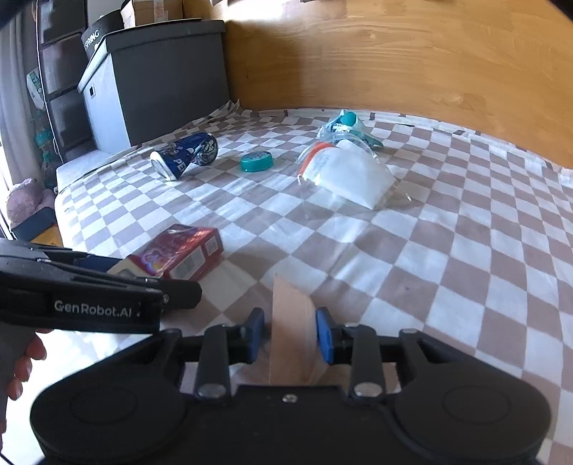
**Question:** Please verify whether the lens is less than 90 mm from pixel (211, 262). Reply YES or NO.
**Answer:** NO

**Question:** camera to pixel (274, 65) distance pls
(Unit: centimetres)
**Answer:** 60

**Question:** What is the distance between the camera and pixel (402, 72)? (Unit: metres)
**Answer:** 0.42

